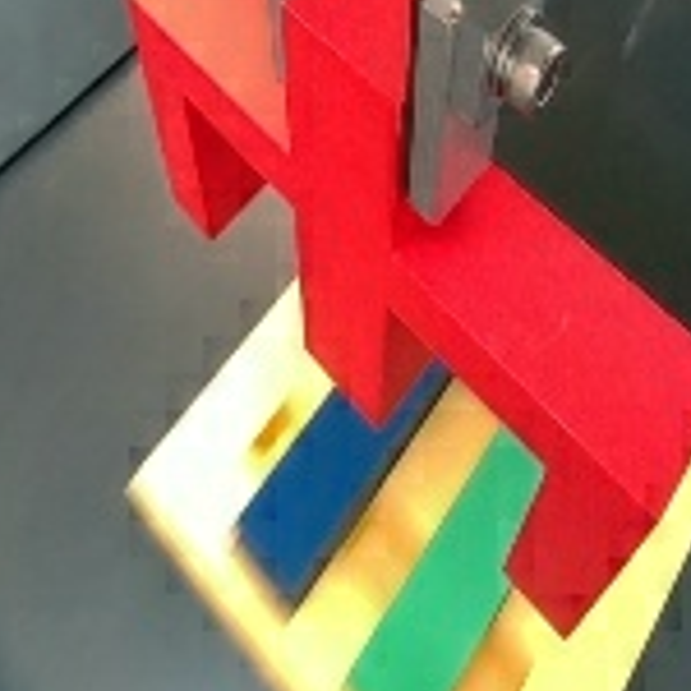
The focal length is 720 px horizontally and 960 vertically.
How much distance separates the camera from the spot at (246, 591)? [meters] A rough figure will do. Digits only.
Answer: 0.36
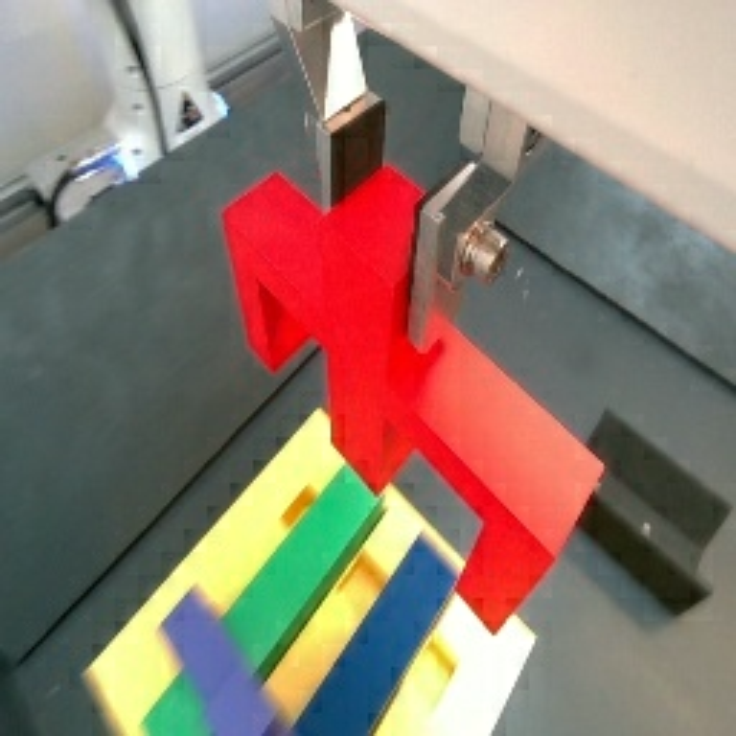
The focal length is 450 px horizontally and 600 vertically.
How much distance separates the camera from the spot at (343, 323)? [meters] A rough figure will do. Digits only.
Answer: 0.16
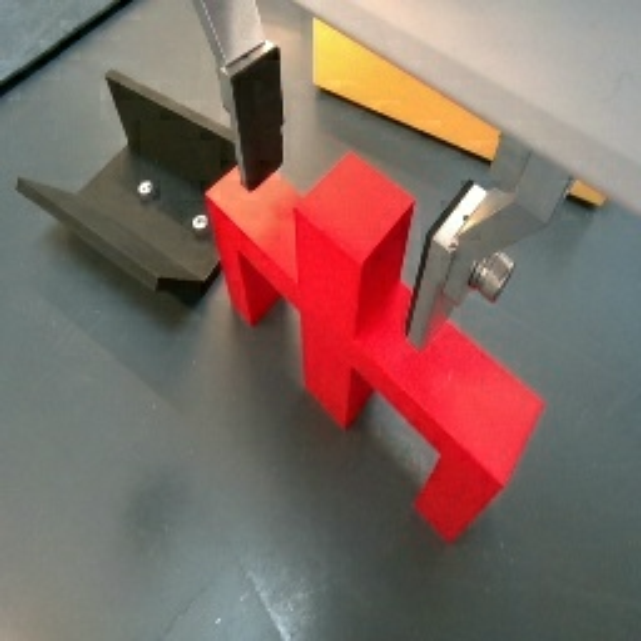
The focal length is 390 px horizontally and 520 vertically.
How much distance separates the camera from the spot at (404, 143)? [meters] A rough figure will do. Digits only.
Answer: 0.30
